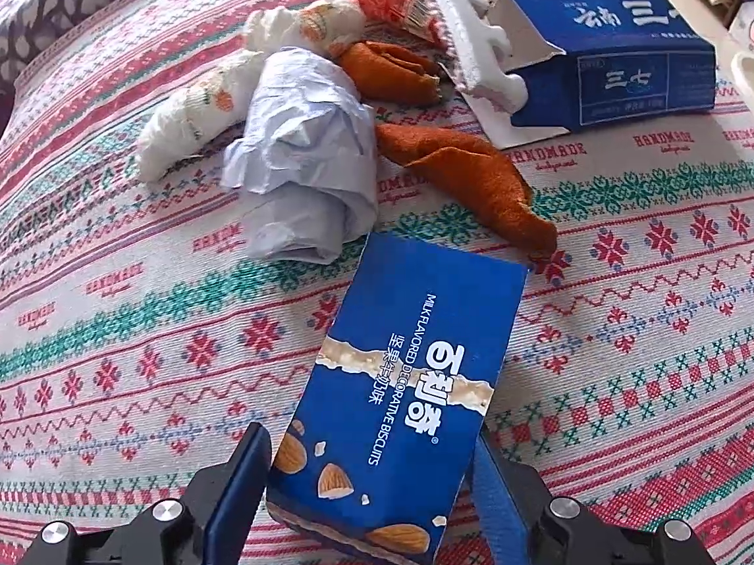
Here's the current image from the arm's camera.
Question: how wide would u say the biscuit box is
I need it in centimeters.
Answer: roughly 5.0 centimetres

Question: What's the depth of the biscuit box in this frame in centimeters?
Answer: Looks like 10.8 centimetres.

